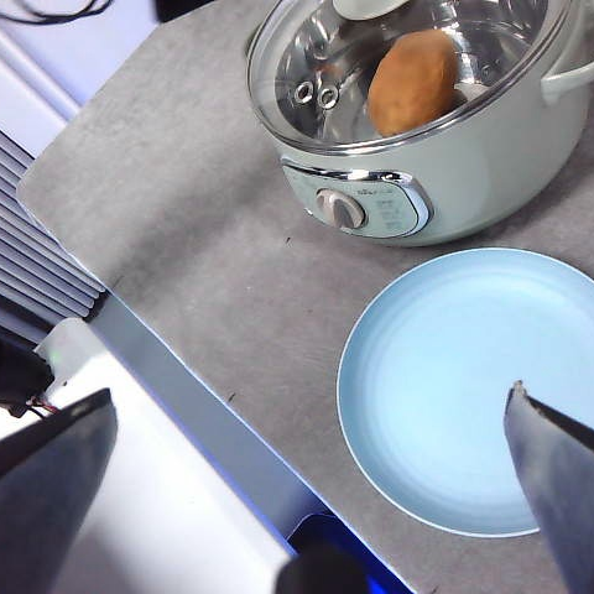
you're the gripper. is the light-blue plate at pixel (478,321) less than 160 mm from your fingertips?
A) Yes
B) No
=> B
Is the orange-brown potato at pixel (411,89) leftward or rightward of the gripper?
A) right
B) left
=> A
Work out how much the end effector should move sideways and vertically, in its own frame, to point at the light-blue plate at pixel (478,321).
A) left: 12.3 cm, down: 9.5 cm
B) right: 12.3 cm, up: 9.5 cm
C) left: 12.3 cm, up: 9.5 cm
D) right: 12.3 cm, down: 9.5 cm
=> D
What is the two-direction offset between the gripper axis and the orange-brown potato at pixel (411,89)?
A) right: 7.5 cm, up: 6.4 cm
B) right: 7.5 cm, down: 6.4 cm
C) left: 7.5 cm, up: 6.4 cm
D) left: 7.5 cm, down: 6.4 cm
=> A
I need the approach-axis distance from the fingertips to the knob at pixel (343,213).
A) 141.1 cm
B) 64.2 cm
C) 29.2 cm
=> C
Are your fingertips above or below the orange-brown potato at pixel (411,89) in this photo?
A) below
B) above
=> A
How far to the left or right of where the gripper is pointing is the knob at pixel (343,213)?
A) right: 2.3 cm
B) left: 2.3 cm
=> A
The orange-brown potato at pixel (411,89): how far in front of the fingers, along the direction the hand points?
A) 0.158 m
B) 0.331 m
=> B
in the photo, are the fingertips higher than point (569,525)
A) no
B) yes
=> B
